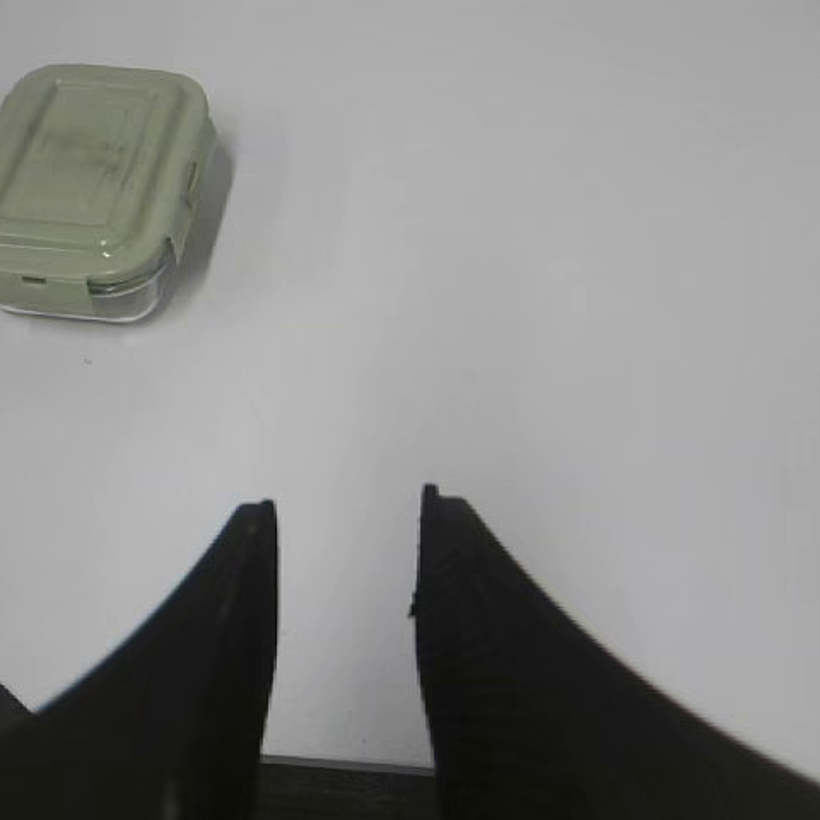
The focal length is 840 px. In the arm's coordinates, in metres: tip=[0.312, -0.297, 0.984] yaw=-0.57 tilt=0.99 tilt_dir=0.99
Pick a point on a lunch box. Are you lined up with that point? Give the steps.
Lunch box: pixel (79, 187)
Where the gripper would land if lowered vertically: (321, 772)
Error right in the picture ≈ -0.113 m
Error up in the picture ≈ 0.237 m
Picture right, in the arm's axes = (cos(yaw), sin(yaw)) = (cos(-0.57), sin(-0.57)) = (0.842, -0.540)
Picture up, in the arm's axes = (-sin(yaw), cos(yaw)) = (0.540, 0.842)
Move = error right × picture right + error up × picture up = -0.113 × (0.842, -0.540) + 0.237 × (0.540, 0.842) = (0.033, 0.261) m
Target = tip + move = (0.312, -0.297) + (0.033, 0.261) = (0.345, -0.036) m
Distance to move = √(0.033² + 0.261²) = 0.263 m
Lined up (within 0.02 m)? 0.263 ≥ 0.02, so no
